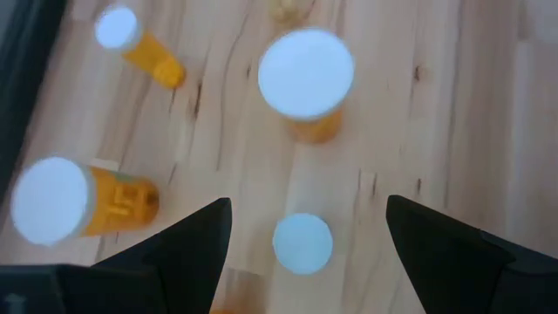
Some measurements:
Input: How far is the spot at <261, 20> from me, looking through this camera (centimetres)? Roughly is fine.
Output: roughly 21 cm
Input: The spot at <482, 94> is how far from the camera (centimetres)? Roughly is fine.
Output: roughly 18 cm
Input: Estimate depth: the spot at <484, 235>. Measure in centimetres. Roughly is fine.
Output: roughly 7 cm
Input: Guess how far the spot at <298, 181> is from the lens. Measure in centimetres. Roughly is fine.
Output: roughly 19 cm
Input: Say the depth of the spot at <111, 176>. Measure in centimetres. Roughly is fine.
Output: roughly 16 cm
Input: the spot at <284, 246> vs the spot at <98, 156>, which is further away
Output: the spot at <98, 156>
